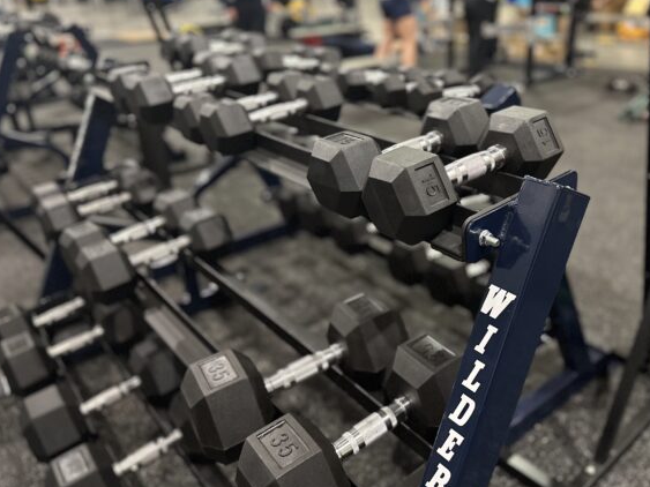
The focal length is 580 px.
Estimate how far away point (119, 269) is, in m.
1.306
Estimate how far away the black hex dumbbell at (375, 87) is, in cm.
147.9
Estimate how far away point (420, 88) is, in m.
1.405
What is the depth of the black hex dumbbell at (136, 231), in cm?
146.8
